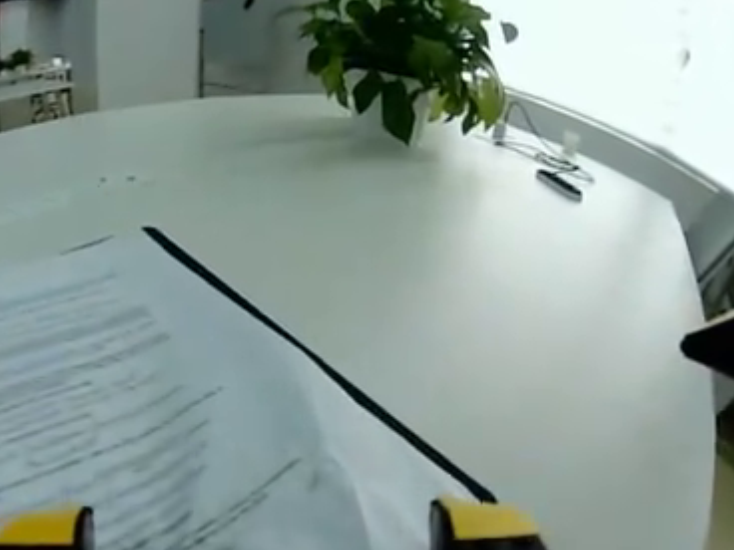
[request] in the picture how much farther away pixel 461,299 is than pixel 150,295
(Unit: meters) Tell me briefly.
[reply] Around 0.083 metres, I think.
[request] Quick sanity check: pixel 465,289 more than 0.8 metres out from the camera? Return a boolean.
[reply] false
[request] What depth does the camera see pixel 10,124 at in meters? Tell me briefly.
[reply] 3.127 metres, roughly.
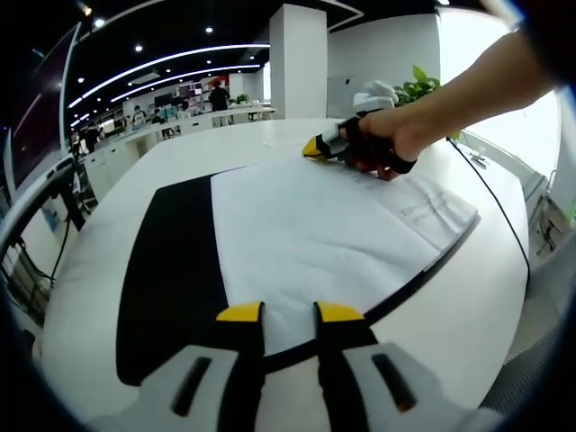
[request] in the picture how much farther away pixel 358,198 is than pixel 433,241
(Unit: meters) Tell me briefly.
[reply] Around 0.071 metres, I think.
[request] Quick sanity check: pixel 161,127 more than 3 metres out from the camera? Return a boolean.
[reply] false
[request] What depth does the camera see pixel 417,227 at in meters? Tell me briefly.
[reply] 0.175 metres, roughly.
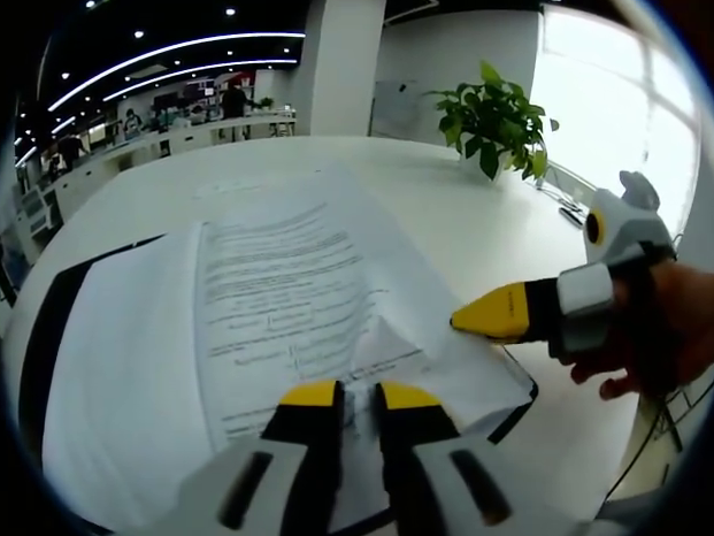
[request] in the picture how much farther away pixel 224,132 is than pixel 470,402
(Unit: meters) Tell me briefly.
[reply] Around 3.300 metres, I think.
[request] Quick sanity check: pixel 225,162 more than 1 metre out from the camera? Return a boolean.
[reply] false
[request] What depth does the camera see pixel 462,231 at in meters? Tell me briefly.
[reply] 0.305 metres, roughly.
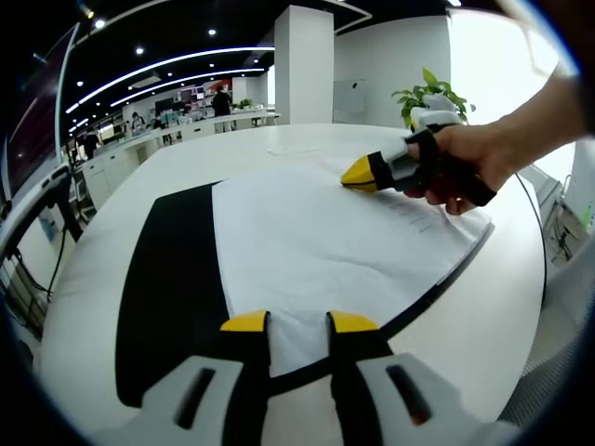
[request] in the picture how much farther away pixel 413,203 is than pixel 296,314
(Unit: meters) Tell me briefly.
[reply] Around 0.110 metres, I think.
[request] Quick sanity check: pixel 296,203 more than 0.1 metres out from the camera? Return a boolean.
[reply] true
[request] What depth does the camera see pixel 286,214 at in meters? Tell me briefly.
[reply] 0.221 metres, roughly.
